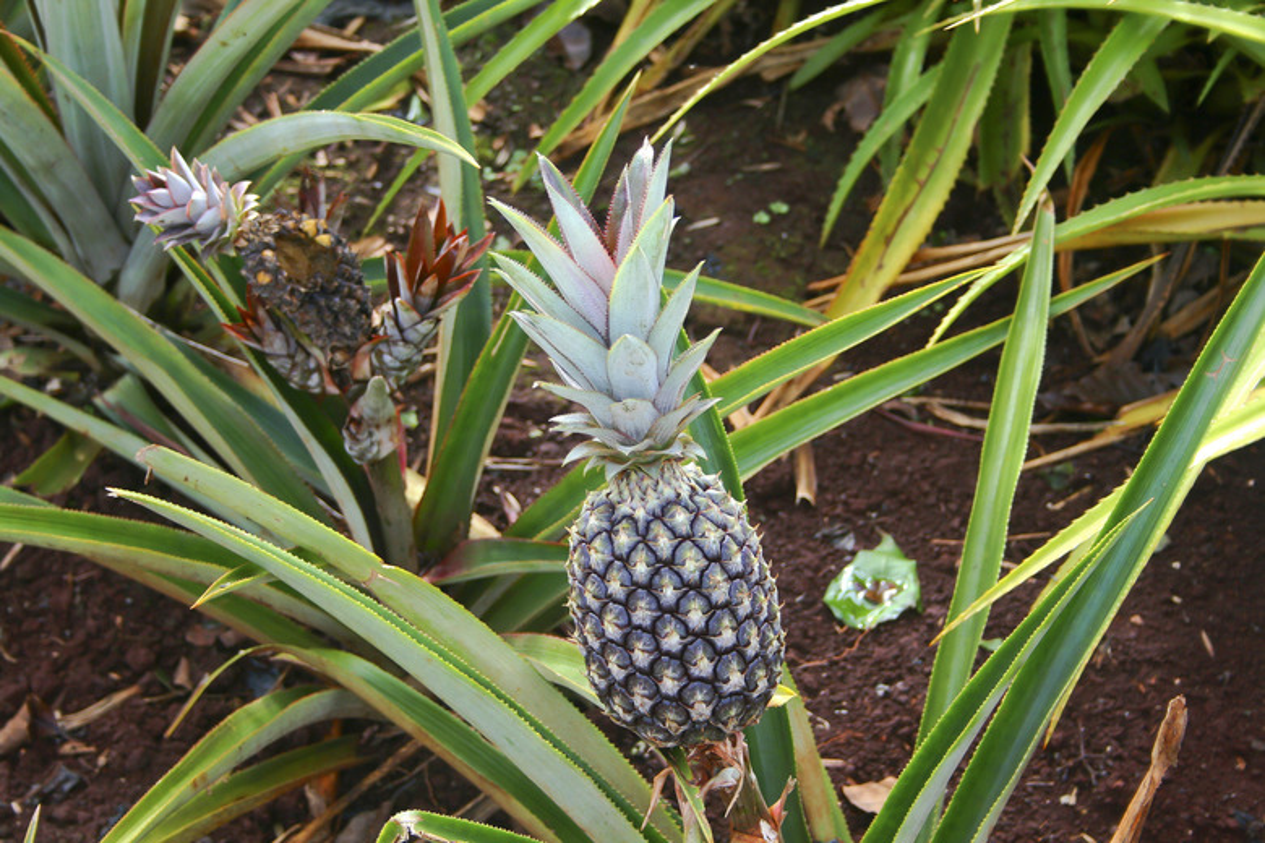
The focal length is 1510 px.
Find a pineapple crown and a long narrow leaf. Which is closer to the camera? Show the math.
Pineapple crown: pixel (613, 318), depth ≈ 66.6 cm
Long narrow leaf: pixel (998, 470), depth ≈ 82.0 cm
Depths: 66.6 < 82.0
Closer: pineapple crown
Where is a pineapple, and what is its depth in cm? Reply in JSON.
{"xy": [656, 500], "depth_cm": 67.4}
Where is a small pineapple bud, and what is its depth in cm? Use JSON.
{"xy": [422, 290], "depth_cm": 77.3}
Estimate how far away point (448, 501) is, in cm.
94.4
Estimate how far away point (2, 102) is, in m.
0.962
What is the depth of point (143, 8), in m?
1.051
